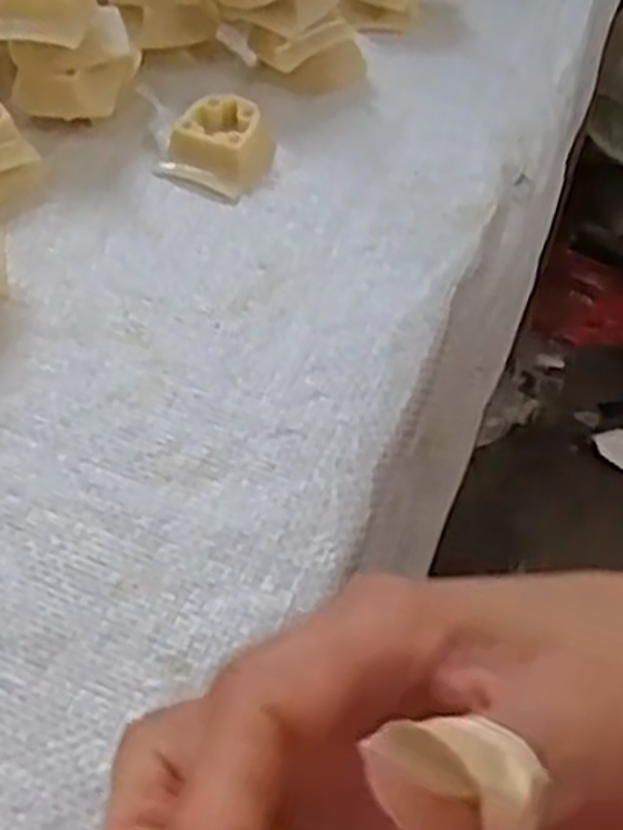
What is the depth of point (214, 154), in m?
0.405
